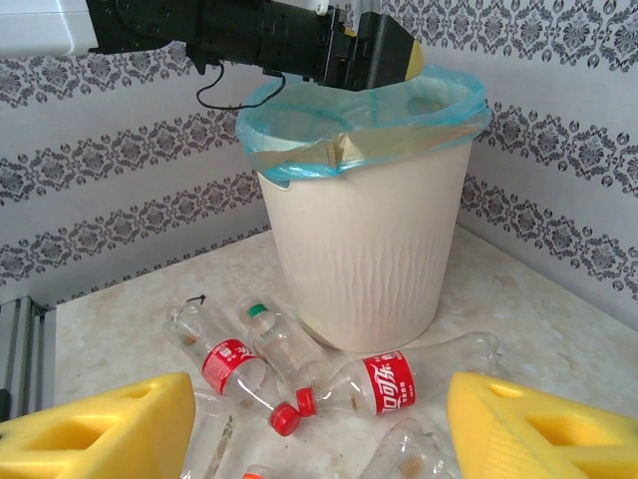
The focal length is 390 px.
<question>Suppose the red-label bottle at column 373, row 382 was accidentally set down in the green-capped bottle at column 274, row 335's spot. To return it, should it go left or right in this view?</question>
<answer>right</answer>
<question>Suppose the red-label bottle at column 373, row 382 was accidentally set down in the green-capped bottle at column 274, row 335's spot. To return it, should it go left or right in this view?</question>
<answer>right</answer>
